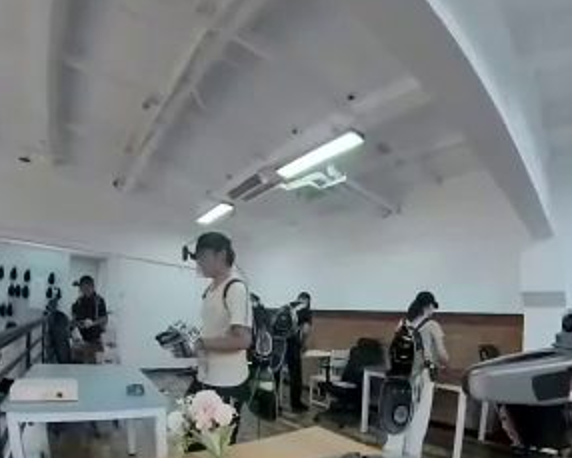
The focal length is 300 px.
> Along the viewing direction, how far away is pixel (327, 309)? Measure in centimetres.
454.3 cm
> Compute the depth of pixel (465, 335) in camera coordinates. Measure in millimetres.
2795 mm
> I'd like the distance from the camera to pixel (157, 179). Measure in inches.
218.8 in
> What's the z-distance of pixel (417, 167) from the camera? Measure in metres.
3.523 m
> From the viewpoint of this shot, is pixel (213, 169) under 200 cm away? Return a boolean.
false
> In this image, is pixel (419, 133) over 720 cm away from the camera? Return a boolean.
false
